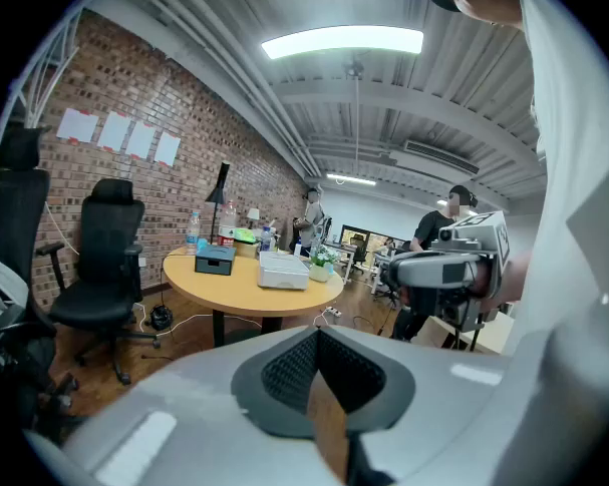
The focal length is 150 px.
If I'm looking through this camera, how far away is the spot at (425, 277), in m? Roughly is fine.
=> It's 0.12 m away.
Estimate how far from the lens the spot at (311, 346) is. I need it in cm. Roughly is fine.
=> Around 9 cm.
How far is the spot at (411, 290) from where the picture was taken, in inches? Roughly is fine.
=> Around 6 in.
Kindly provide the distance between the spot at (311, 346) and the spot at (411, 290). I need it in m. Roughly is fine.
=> My estimate is 0.14 m.
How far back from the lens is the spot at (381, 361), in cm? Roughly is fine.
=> The camera is 5 cm from the spot at (381, 361).
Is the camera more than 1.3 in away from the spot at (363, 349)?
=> yes
